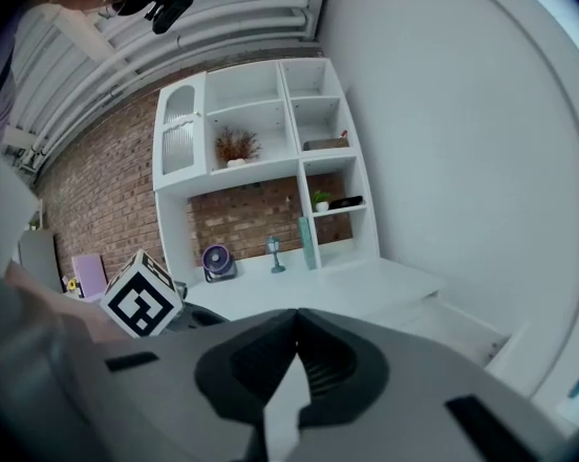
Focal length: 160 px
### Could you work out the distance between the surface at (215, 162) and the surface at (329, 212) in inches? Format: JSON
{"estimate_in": 23.8}

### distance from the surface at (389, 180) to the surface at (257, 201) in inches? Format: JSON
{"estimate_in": 29.7}

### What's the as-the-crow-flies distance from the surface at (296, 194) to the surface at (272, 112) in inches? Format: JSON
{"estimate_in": 19.2}

